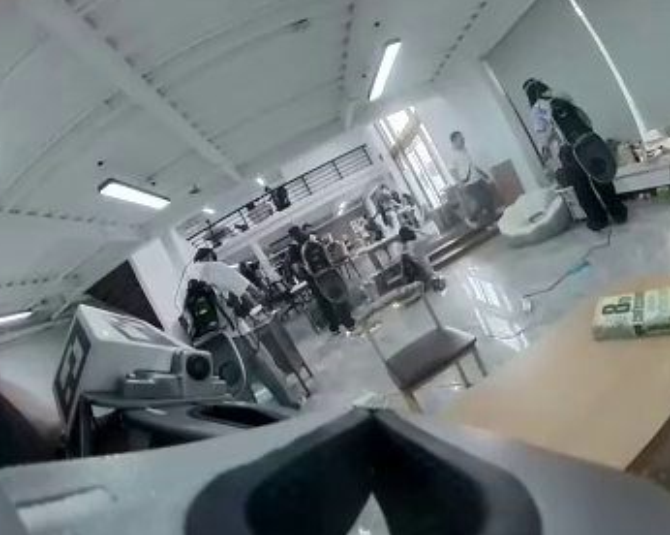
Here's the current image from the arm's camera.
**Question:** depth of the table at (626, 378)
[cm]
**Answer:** About 45.6 cm.

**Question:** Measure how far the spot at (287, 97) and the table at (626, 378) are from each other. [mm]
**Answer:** About 3886 mm apart.

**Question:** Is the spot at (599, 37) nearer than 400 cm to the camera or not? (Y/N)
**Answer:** Y.

